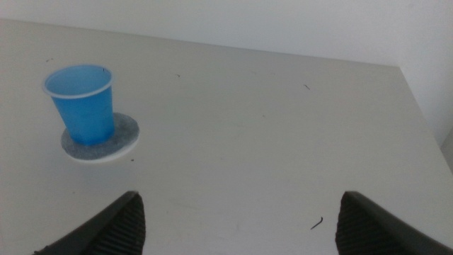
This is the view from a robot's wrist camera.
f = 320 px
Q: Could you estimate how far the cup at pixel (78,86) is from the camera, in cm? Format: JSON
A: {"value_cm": 37.9}
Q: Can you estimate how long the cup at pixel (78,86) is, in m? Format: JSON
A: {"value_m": 0.092}
